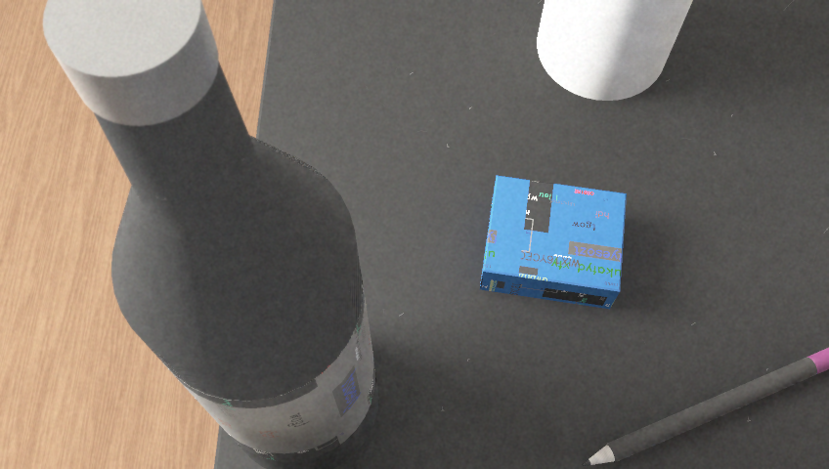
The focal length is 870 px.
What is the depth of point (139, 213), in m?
0.226
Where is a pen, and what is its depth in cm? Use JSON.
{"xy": [712, 408], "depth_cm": 42.9}
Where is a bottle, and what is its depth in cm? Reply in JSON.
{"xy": [224, 237], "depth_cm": 22.3}
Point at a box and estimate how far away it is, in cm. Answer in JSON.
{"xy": [554, 242], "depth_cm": 44.8}
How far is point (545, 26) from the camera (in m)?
0.504
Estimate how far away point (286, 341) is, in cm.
25.5
